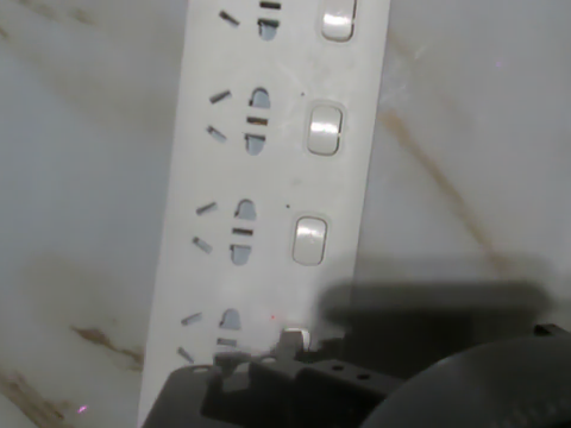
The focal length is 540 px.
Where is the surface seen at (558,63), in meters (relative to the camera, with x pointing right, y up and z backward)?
(0.116, 0.064, -0.222)

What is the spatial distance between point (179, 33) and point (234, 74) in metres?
0.047

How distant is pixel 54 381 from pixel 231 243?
0.349 feet

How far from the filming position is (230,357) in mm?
210

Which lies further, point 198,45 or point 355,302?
point 355,302

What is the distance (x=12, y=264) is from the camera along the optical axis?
0.794 feet

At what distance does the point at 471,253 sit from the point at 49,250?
0.182 m

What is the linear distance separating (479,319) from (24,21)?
0.233m

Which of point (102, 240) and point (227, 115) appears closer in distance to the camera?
point (227, 115)

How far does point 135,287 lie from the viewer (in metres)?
0.239

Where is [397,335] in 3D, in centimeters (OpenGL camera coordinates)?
(4.9, -5.3, -23.1)

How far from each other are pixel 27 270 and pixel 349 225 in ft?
0.464

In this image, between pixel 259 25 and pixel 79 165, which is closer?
pixel 259 25

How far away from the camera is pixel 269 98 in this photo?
0.204 m

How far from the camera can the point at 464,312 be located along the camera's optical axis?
22.9 centimetres

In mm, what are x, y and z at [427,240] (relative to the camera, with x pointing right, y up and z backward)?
(61, -12, -229)

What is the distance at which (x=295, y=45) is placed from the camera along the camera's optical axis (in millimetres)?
201

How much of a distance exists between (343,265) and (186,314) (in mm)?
63

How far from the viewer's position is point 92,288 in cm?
24.0

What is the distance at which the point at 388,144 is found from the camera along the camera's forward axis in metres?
0.228

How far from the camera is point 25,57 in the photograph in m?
0.239
